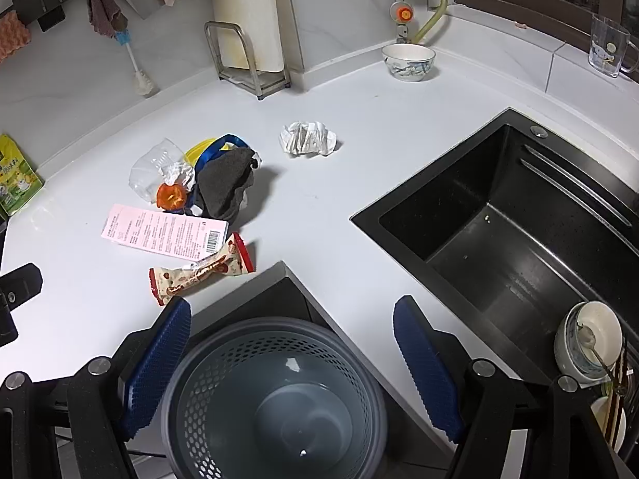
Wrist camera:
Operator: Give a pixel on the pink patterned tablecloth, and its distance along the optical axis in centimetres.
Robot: I don't see any pink patterned tablecloth in this image.
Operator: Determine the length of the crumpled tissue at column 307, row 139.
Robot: 8.7 cm
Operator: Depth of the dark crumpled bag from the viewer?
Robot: 38.4 cm
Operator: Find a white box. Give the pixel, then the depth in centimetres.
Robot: I don't see any white box in this image.
